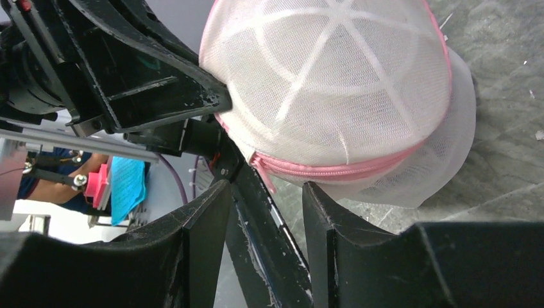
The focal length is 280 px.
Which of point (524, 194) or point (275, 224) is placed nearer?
point (524, 194)

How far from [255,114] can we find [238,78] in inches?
0.90

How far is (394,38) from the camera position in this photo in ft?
0.47

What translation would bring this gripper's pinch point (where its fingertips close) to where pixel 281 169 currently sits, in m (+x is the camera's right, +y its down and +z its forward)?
(0.008, -0.010, 0.001)

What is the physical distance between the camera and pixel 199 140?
1.566 ft

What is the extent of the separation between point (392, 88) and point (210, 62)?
102 mm

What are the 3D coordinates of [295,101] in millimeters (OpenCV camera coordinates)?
(9, -26, 139)

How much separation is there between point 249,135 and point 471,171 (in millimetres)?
171

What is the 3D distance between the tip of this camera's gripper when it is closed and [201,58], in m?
0.09

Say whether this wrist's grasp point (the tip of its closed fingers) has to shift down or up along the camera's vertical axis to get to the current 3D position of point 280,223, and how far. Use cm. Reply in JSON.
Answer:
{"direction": "down", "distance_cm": 7.1}

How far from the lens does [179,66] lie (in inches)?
6.27

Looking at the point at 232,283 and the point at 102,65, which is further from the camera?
the point at 232,283

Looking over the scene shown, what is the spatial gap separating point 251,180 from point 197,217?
0.33 meters

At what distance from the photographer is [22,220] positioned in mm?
2625

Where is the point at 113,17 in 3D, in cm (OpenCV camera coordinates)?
(-9.4, -7.8, 15.8)

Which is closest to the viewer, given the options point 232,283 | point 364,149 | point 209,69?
point 364,149

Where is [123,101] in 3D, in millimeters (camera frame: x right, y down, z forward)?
(-99, -33, 178)

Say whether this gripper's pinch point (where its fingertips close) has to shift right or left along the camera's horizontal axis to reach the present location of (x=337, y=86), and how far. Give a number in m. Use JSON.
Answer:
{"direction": "right", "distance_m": 0.036}

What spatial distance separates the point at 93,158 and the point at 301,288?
4.809 ft

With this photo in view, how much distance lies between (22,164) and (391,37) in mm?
1113

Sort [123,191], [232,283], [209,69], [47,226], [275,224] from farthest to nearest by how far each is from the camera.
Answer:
[47,226] → [123,191] → [232,283] → [275,224] → [209,69]

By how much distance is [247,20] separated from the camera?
0.493 ft

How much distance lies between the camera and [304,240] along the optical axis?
0.32 m

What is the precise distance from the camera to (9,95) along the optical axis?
0.22m

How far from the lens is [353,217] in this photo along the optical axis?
9.1cm

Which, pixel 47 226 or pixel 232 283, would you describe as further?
pixel 47 226

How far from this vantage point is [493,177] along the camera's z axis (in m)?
0.20
